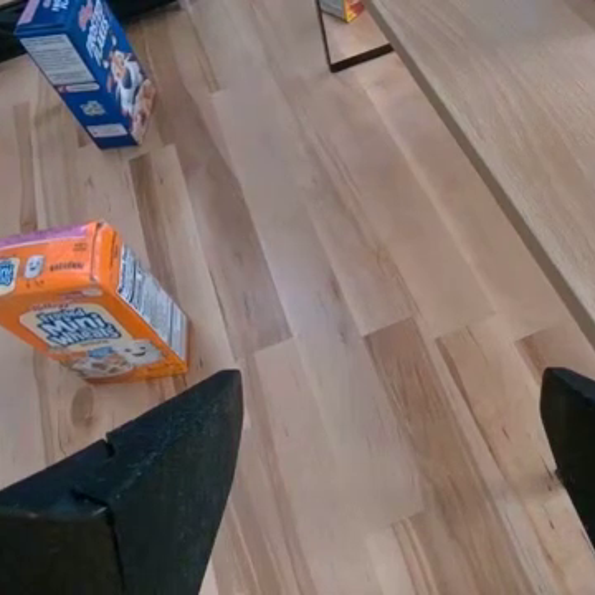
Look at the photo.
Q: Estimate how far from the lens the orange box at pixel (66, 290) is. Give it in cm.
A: I'd say 27 cm.
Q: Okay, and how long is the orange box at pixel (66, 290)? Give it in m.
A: 0.13 m or so.
